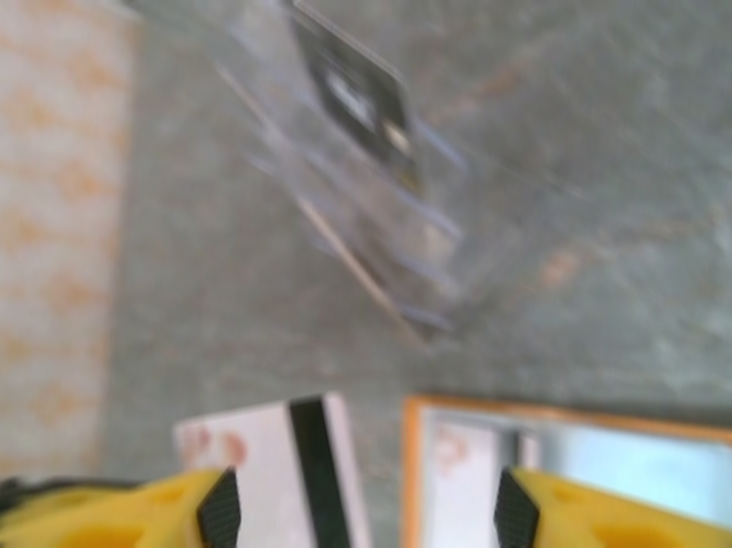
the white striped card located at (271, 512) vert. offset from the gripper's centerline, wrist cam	5.9 cm down
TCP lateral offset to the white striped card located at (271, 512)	3.1 cm left
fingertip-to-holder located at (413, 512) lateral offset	2.4 cm right
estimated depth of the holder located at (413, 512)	25.6 cm
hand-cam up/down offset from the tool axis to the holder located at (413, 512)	13.7 cm down
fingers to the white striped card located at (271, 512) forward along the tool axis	4.7 cm
